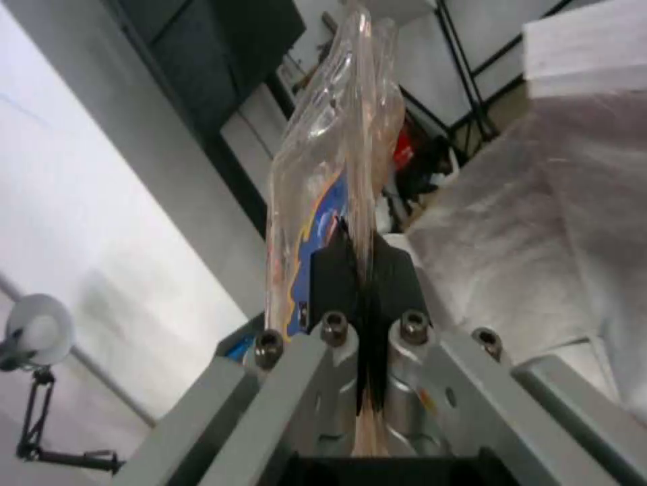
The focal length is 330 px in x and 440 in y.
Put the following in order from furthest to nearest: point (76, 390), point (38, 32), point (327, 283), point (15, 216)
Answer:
point (76, 390) → point (15, 216) → point (38, 32) → point (327, 283)

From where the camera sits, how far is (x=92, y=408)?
3.484 ft

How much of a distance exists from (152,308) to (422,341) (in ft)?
3.05

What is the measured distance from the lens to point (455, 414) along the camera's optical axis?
0.256 feet

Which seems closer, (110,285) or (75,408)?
(110,285)

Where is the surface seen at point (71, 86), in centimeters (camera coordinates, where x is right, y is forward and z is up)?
(-49.5, 63.0, 23.0)

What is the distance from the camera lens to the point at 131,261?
81.0cm

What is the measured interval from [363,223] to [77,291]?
3.392 feet

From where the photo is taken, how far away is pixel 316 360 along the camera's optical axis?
8.0 centimetres

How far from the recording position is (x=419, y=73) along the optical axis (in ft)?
8.29

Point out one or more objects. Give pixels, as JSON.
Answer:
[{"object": "tray", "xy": [337, 148]}]

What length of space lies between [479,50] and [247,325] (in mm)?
2384

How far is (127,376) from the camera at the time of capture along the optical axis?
1034mm

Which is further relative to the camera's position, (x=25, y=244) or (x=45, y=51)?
(x=25, y=244)

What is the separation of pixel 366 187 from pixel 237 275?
30.97 inches

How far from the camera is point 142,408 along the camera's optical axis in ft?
3.62

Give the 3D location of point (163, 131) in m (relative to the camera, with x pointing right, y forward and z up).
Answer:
(-0.393, 0.790, 0.204)

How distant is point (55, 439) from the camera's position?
1.17 m
